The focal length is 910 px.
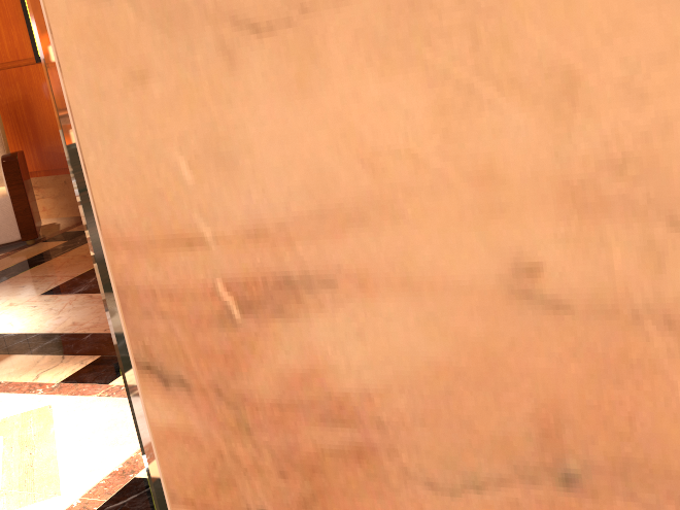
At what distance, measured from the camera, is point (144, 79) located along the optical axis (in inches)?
10.6

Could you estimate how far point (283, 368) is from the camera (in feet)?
0.93

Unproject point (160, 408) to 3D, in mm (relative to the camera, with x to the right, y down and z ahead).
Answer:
(-60, 52, 310)

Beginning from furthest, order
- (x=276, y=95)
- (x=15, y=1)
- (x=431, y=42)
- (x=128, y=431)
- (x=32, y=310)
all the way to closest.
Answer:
(x=15, y=1) > (x=32, y=310) > (x=128, y=431) > (x=276, y=95) > (x=431, y=42)

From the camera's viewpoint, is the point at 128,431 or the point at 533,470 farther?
the point at 128,431

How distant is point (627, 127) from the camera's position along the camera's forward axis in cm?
22

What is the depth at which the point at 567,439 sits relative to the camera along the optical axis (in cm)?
25

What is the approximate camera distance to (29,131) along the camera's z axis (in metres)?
6.61

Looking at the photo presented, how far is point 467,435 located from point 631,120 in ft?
0.33

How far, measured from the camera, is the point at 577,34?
0.70ft

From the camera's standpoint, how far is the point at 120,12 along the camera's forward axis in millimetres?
266

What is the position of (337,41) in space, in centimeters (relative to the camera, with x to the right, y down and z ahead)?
(0, -6, 24)

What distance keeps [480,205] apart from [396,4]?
0.06 m

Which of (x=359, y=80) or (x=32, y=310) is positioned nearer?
(x=359, y=80)

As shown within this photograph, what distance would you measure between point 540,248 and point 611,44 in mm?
54

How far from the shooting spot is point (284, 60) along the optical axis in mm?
248

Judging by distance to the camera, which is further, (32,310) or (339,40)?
(32,310)

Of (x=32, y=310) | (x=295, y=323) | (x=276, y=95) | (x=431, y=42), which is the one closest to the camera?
(x=431, y=42)

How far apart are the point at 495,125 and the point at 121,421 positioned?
2880 mm

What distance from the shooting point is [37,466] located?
2753 mm

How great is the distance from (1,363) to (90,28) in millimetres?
3748

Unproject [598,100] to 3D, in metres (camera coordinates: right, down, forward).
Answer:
(0.06, -0.04, 0.22)

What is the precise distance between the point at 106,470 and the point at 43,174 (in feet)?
14.8
